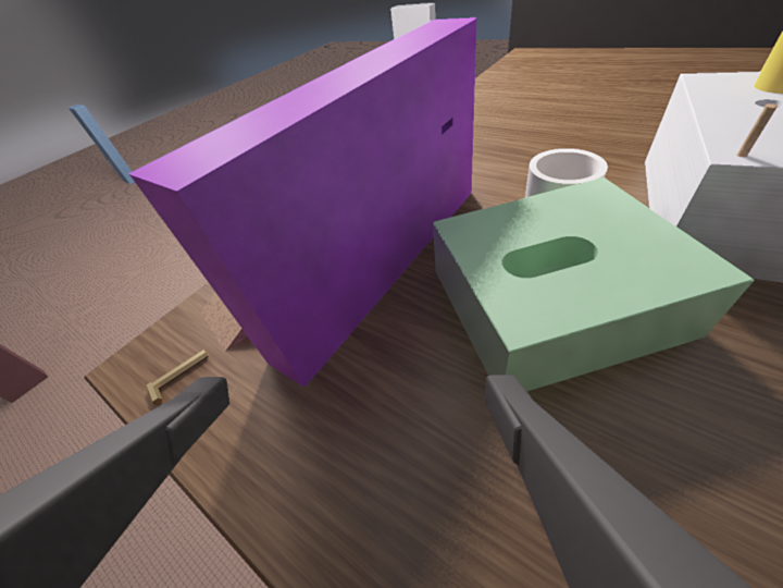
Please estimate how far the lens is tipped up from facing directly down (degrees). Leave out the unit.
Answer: 44
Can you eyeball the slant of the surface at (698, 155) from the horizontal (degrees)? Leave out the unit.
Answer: 90
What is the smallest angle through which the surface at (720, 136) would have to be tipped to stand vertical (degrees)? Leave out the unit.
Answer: 90
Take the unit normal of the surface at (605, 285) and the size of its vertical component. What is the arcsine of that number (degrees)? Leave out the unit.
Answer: 90
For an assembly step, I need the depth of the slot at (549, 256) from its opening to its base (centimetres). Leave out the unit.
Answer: 2
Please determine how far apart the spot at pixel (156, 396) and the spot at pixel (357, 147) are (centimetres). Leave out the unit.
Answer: 18
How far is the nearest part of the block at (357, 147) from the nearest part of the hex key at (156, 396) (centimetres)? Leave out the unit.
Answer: 4
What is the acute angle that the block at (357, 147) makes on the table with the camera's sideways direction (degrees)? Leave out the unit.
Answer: 56
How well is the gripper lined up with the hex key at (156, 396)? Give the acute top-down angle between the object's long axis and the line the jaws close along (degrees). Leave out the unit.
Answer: 42
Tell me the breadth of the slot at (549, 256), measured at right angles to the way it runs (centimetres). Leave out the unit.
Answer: 2
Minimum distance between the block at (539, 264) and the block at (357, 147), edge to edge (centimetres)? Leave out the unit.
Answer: 2
